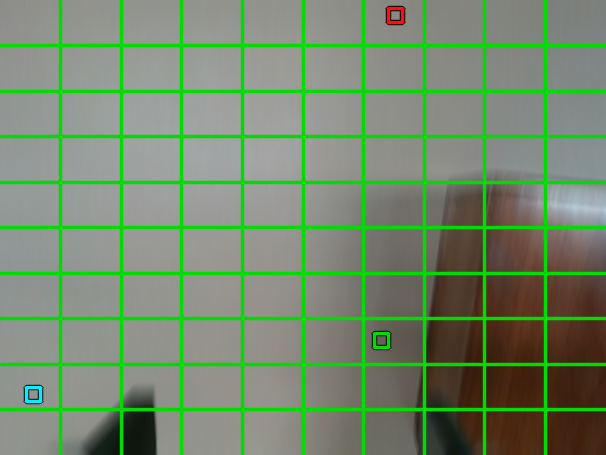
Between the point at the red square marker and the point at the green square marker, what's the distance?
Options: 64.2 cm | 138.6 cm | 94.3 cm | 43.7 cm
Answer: 43.7 cm
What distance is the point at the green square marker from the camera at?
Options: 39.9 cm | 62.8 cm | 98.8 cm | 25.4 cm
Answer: 62.8 cm
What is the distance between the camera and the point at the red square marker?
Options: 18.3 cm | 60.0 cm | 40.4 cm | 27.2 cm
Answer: 60.0 cm
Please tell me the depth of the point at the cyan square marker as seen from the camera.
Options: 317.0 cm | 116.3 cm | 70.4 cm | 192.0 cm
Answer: 70.4 cm
